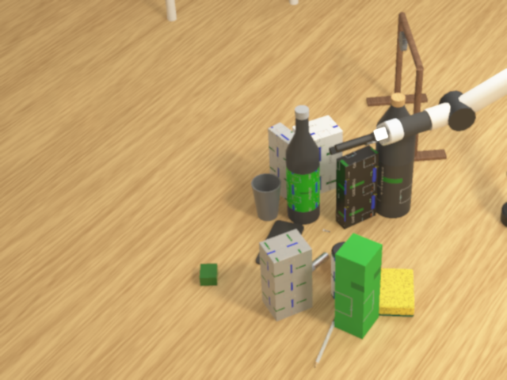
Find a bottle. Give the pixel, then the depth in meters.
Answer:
(395, 167), 2.188 meters

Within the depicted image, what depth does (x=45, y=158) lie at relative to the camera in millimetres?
2520

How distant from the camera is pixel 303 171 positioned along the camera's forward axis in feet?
7.156

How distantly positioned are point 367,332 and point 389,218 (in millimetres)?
358

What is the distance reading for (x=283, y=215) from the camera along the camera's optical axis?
7.586ft

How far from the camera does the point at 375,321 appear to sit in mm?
2047

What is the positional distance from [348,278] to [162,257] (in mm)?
491

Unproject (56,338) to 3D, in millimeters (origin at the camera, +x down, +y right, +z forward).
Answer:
(308, -409, 2054)

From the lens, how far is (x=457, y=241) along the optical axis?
2218mm

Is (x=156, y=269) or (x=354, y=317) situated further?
(x=156, y=269)

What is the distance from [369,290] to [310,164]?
14.01 inches

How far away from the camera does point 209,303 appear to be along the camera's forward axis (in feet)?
6.921

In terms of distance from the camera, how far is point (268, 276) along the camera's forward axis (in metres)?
2.013

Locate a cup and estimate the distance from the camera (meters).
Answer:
(266, 195), 2.237 meters

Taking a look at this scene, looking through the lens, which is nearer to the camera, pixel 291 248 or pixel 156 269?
pixel 291 248

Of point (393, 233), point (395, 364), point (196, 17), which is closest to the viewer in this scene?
point (395, 364)

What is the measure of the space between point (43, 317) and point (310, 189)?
64.5 centimetres

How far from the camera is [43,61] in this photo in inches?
113.03

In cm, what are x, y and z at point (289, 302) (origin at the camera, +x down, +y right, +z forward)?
(23.3, 7.4, 204.4)
